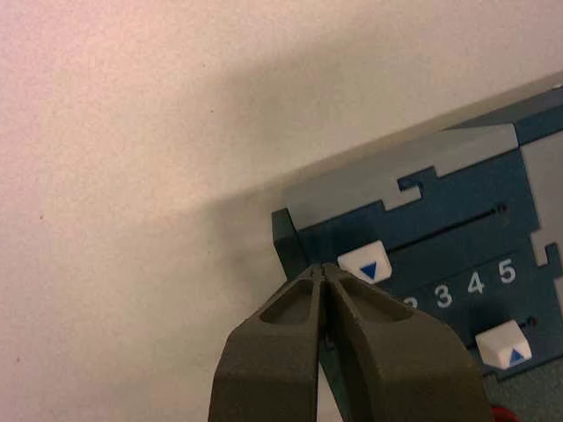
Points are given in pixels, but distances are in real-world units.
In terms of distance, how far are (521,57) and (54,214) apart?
0.998 ft

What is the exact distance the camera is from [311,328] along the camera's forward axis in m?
0.087

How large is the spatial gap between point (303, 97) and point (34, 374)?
246 mm

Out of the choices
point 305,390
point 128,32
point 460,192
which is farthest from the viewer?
point 128,32

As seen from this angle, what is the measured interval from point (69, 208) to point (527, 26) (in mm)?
302

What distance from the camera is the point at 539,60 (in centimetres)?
23.2

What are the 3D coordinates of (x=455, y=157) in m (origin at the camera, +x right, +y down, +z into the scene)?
(0.071, -0.022, 0.152)

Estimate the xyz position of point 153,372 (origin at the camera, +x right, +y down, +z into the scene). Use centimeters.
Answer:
(-8.4, 10.7, 25.3)

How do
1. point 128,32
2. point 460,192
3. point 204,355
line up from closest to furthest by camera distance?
point 460,192 < point 128,32 < point 204,355

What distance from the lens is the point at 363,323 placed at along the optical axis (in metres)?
0.087

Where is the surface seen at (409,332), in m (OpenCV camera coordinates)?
(0.028, 0.027, 0.081)

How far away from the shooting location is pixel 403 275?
0.158 meters

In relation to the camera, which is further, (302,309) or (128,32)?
(128,32)

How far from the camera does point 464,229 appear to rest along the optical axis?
0.156 m

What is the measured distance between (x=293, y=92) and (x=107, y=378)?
21.9cm

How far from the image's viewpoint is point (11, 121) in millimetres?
227

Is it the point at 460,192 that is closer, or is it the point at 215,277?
the point at 460,192

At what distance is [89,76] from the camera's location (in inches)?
8.85

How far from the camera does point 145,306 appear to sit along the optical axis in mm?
246

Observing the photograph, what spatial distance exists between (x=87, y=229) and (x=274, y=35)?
0.534 ft

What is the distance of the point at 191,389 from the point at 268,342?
0.676ft

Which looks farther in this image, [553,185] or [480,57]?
[480,57]

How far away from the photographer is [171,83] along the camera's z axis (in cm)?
22.7
